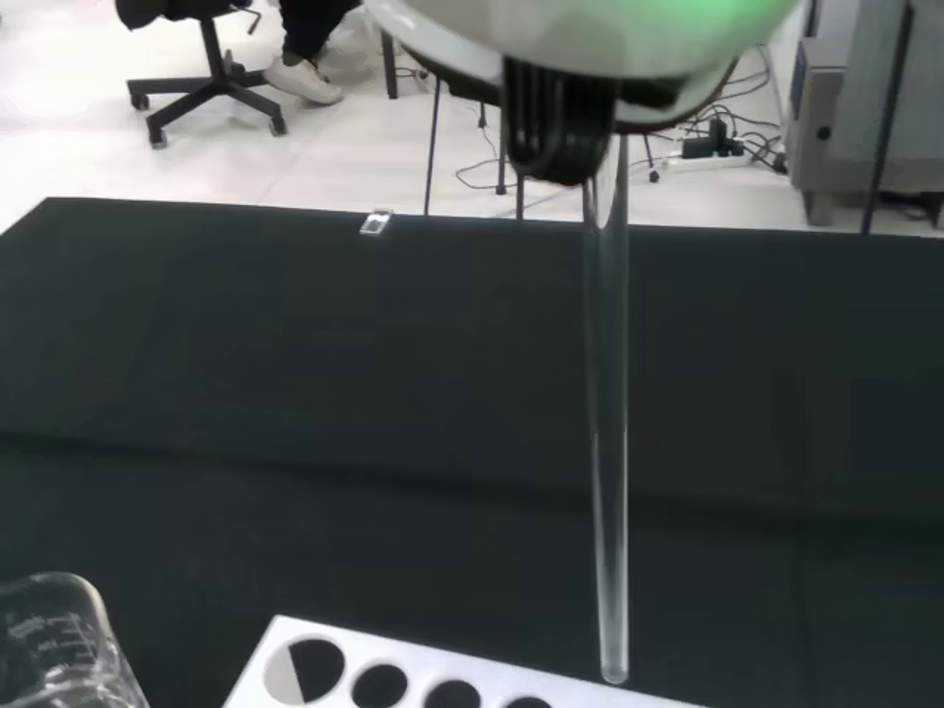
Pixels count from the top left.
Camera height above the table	0.392 m
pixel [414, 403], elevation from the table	0.000 m
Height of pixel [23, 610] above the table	0.079 m
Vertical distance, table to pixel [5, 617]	0.079 m
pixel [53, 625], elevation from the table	0.067 m
